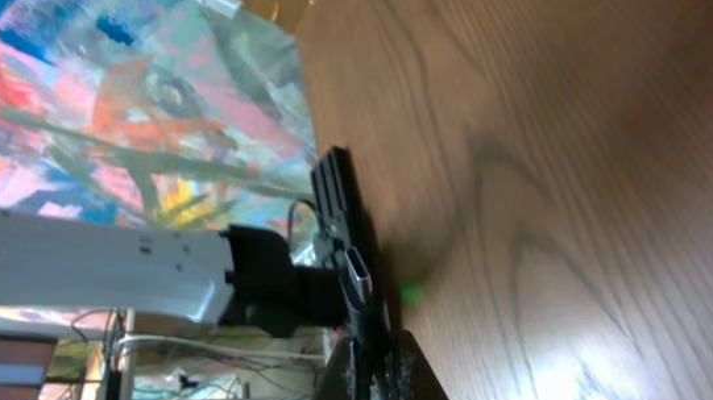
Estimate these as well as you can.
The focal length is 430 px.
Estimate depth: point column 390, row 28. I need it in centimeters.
54 cm
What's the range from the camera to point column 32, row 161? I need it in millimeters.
988 mm
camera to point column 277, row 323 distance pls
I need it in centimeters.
38 cm
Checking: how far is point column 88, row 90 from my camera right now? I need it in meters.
0.87 m
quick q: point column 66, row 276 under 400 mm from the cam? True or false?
true
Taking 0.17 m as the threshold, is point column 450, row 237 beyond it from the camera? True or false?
true
